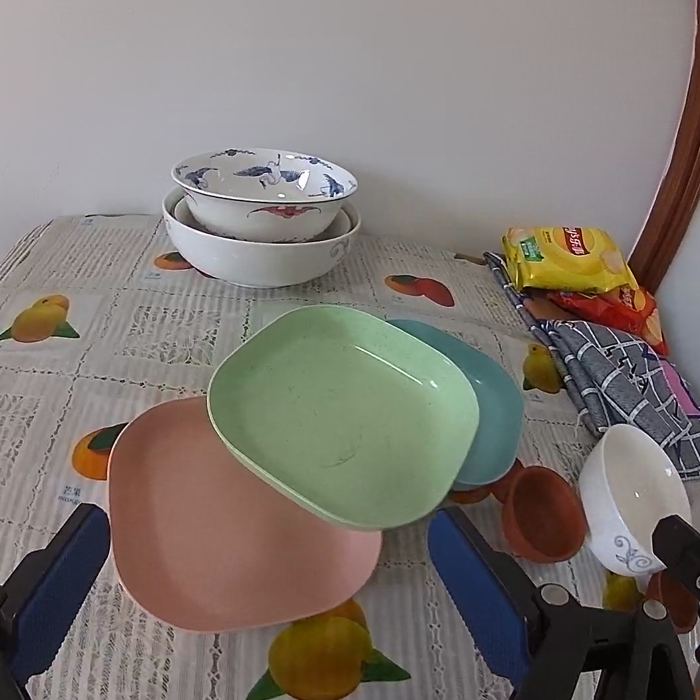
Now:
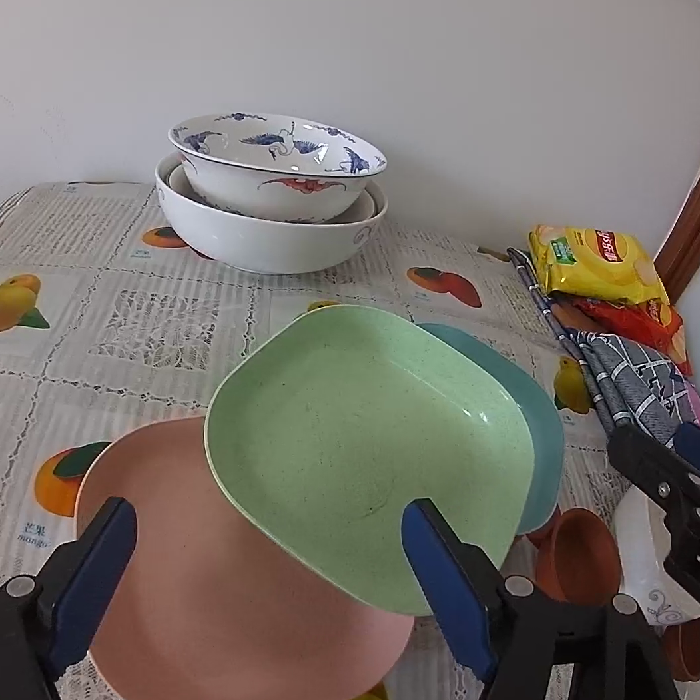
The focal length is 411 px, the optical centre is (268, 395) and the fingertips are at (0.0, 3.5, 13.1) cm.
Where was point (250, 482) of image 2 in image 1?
[246, 443]
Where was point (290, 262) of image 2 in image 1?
[279, 276]
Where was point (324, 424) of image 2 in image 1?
[303, 398]
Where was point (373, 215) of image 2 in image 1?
[349, 231]
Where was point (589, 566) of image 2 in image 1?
[554, 519]
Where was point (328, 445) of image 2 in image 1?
[307, 414]
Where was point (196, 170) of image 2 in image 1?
[196, 202]
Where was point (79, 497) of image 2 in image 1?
[109, 465]
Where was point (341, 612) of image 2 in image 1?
[321, 536]
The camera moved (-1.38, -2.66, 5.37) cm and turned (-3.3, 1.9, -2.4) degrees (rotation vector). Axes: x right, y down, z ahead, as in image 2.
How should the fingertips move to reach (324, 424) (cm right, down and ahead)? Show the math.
Match in image 1: (303, 398)
Lens distortion: small
With the camera's turn undone = (303, 398) rotated by (3.3, -1.9, 2.4) degrees = (290, 376)
Parallax in y = 376 - 424 = -48 px
Pixels from centre = 376 - 395 = -19 px
Depth = (focal length · move down - pixels from centre · move ahead) / parallax = (411 · (-2.66) - (-19) · 5.37) / (-48) = (-1093.26 - (-102.03)) / (-48) = -991.23 / (-48) = 20.7 cm
Right of the camera = (x - centre x) · depth / focal length = (324 - 268) · 20.7 / 411 = 2.8 cm
Down from the camera = (y - centre y) · depth / focal length = (424 - 395) · 20.7 / 411 = 1.5 cm
From the fingertips = (right, down, depth) - fingertips = (2.8, 1.5, 20.7) - (0.0, 3.5, 13.1) = (2.8, -2.0, 7.6) cm
Is that point where the fingertips would close? no
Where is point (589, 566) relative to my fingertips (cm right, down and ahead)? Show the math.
Match in image 1: (554, 519)
Lens distortion: too large to triangulate
Depth by eye ≈ 18.0 cm
Right of the camera ≈ 19.9 cm
Down from the camera ≈ 10.6 cm
From the fingertips = (right, down, depth) - fingertips = (19.9, 10.6, 18.0) - (0.0, 3.5, 13.1) = (19.9, 7.1, 4.9) cm
Is that point where the fingertips would close? no
